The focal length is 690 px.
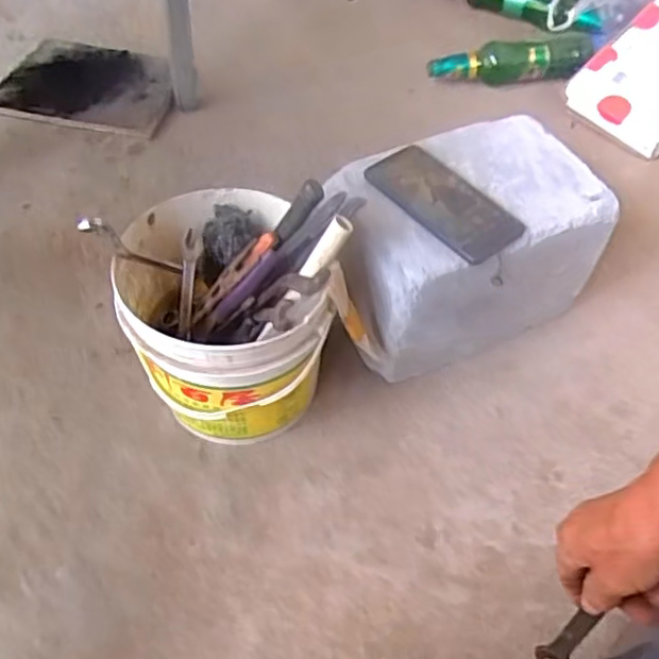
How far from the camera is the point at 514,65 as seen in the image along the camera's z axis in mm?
1158

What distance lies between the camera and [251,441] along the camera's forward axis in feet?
2.39

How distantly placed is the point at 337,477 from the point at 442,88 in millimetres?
726

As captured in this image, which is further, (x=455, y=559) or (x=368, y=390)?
(x=368, y=390)

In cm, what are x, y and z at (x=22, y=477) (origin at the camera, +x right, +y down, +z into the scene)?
(-31.0, 15.0, 69.4)

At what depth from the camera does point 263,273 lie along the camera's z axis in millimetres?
659

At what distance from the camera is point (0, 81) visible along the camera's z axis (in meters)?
1.04

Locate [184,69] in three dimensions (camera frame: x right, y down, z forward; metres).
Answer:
(-0.223, -0.399, 1.084)

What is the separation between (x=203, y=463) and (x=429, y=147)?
42.5 cm

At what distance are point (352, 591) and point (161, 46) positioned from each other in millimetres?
980

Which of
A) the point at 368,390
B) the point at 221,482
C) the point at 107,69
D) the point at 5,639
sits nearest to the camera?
the point at 5,639

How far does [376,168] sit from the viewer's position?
28.95 inches

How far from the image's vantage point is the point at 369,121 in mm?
1146

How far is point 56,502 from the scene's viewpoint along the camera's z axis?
26.79 inches

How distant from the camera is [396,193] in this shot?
2.355 feet

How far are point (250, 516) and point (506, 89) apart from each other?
0.85 m

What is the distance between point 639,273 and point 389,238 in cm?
40.4

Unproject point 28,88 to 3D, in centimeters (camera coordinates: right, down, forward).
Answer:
(-44.2, -35.2, 103.2)

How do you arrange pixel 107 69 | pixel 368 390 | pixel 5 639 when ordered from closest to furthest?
1. pixel 5 639
2. pixel 368 390
3. pixel 107 69

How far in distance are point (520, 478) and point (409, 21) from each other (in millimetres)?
937

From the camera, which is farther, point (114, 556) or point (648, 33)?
point (648, 33)

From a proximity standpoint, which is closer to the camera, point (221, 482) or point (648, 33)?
point (221, 482)

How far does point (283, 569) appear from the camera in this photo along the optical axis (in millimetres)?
659
